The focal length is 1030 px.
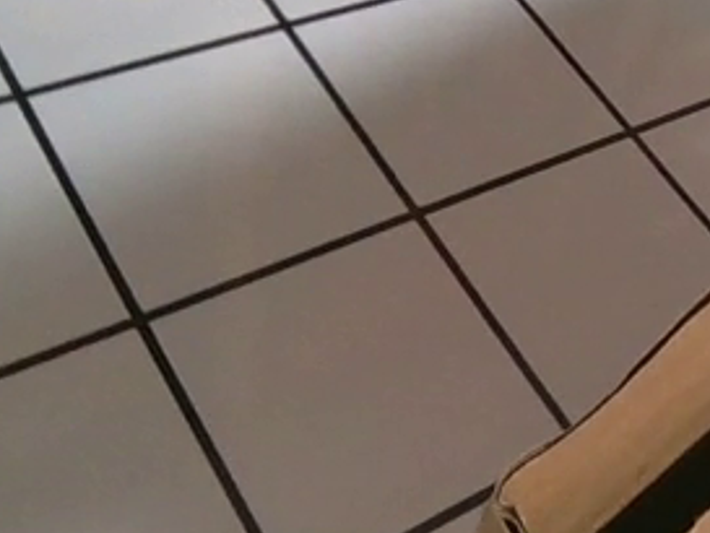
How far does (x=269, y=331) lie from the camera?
1.090 feet

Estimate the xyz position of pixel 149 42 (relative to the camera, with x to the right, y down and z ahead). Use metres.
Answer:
(-0.074, -0.082, 0.398)

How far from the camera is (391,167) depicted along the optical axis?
1.232 feet

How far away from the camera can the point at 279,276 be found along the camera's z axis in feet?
1.130

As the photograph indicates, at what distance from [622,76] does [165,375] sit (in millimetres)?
221

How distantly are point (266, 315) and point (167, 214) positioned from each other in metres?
0.050

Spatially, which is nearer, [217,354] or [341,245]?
[217,354]

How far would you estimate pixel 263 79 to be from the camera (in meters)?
0.393

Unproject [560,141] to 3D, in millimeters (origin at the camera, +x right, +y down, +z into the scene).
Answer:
(79, -48, 392)

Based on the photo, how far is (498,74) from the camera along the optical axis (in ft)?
1.340

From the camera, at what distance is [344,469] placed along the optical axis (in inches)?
12.11

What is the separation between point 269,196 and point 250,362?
0.065 meters

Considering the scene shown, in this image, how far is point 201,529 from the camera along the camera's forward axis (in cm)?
29.4

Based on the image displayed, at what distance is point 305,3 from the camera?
1.375 feet

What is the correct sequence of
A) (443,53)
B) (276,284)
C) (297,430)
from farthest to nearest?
(443,53) → (276,284) → (297,430)

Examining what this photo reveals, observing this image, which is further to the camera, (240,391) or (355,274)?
(355,274)

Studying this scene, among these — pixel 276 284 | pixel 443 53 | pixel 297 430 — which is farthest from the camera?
pixel 443 53

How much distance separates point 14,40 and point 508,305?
0.200 m

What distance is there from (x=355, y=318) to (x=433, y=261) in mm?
36

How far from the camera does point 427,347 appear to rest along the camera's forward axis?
0.334 m

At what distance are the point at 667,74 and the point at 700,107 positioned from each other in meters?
0.021

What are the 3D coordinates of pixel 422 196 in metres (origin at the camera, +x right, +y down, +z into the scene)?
(0.025, -0.025, 0.370)

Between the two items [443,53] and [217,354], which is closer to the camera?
[217,354]
